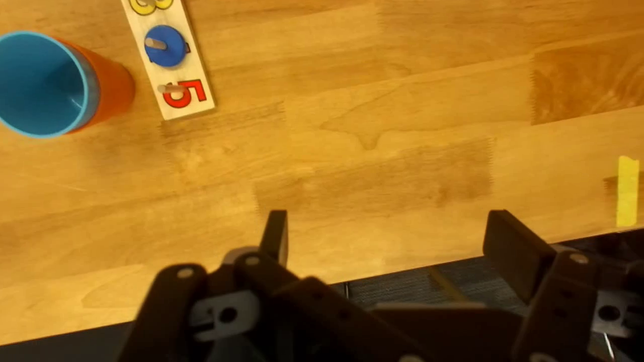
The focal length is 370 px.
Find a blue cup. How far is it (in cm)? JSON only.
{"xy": [40, 83], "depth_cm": 33.0}
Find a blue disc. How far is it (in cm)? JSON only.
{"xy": [173, 49], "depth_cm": 35.2}
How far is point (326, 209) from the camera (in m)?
0.422
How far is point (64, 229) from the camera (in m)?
0.411
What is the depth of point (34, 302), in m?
0.431
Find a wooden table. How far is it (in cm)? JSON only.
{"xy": [377, 175], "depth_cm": 41.5}
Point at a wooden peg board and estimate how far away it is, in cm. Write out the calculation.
Position in the image: (171, 73)
Edge pixels: (143, 63), (196, 44)
Size in the image = sqrt((196 - 143)**2 + (63 - 44)**2) = 56 px
Actual size ~ 5.6 cm
Distance = focal length * actual size / size in the image = 370 * 5.6 / 56 = 37.0 cm
